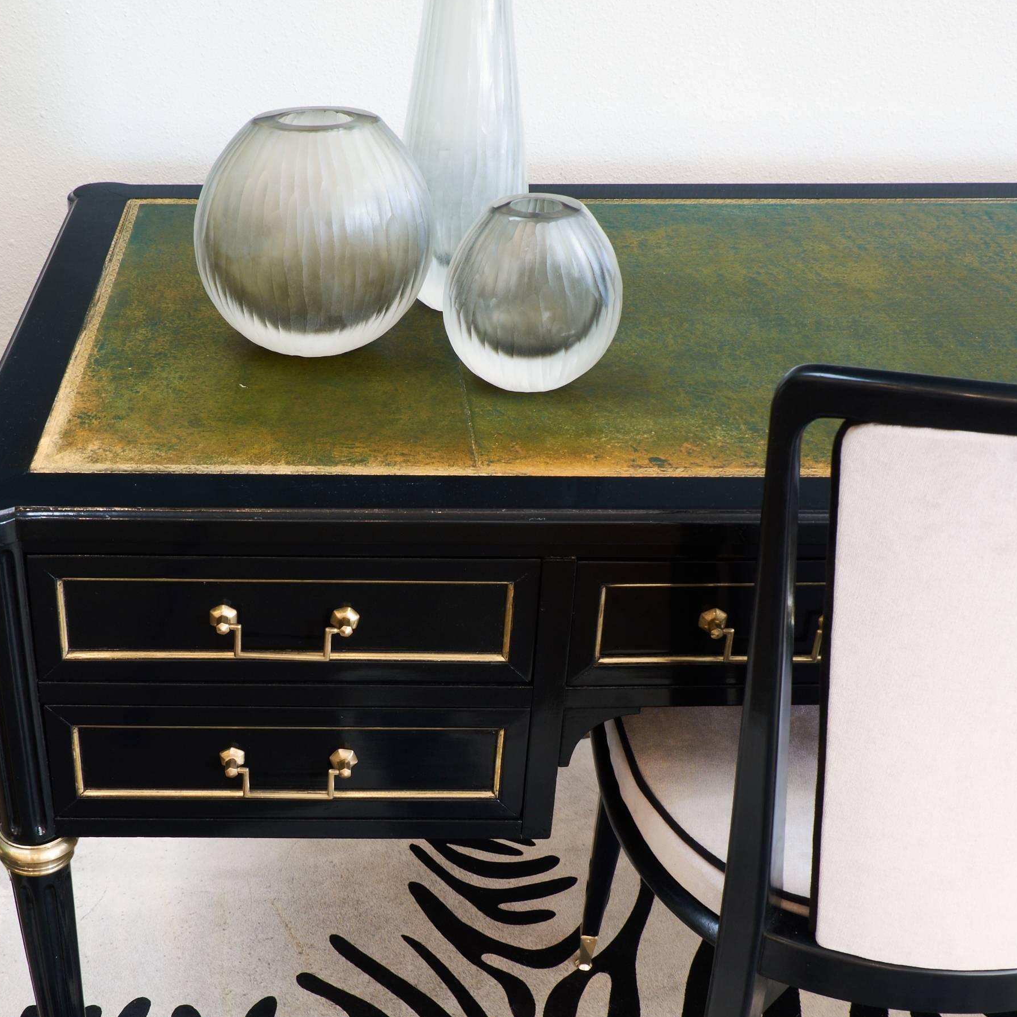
From the lens, the small round glass vase located at (314, 232) is about 1.6 m away.
From the camera's viewpoint, the closer of the point at (1015, 503) and the frosted glass vase located at (464, 100) is the point at (1015, 503).
In the real scene, the frosted glass vase located at (464, 100) and the black wooden chair located at (867, 766) are separated by 0.7 m, point to point.
The distance between the lens and the gold trim on drawer located at (291, 653) is 1.6 m.
The distance between the camera and the desk drawer located at (283, 616) comes out to 1.5 m.
